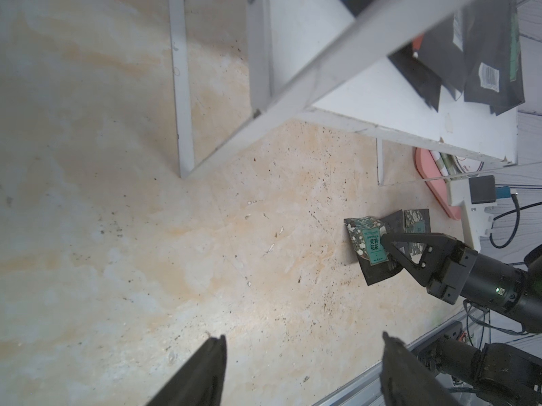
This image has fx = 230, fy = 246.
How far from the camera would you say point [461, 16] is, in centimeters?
12.8
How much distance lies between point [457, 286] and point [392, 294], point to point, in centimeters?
13.3
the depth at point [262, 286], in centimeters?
24.3
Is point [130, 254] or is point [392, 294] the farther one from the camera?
point [392, 294]
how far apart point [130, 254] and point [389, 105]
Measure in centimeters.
20.3
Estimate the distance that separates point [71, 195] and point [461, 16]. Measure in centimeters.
27.3
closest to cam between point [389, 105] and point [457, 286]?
point [389, 105]
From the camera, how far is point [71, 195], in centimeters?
17.7
